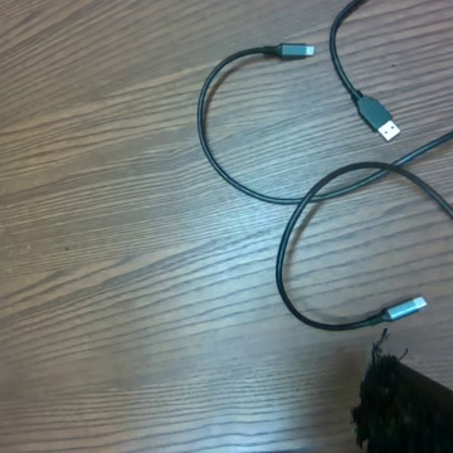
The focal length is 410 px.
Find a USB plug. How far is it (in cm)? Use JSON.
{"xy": [375, 113], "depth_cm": 32.6}
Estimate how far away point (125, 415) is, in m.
0.377
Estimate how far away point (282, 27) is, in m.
0.361
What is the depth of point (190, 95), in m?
0.382
